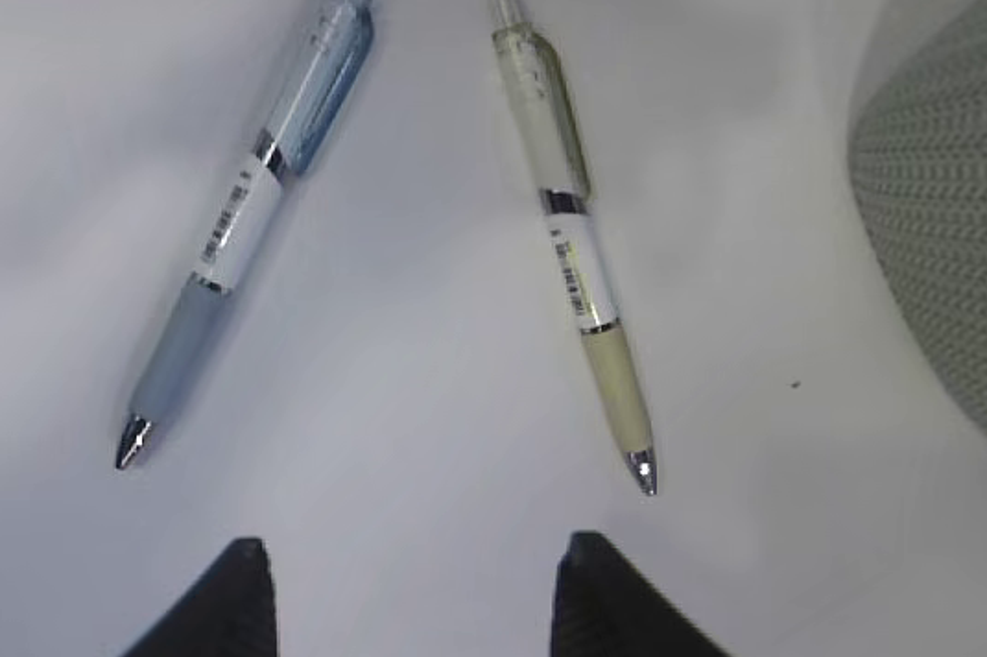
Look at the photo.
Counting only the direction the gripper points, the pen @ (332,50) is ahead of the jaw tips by 14.3 cm.
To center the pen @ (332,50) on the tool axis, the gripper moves 1.7 cm to the left and 5.2 cm up.
